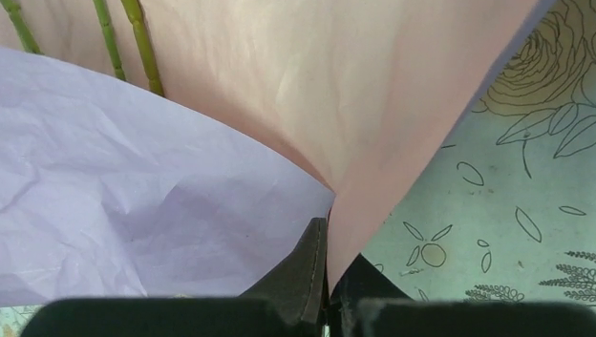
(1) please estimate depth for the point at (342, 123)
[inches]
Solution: 6.4 in, roughly.
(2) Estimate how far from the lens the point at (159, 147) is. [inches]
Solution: 7.8 in, roughly.
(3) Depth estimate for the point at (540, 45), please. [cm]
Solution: Maybe 12.0 cm.
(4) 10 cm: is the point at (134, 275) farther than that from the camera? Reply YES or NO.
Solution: YES
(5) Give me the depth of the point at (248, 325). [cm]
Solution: The depth is 3.3 cm.
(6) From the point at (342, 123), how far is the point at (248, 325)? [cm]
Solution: roughly 13.5 cm
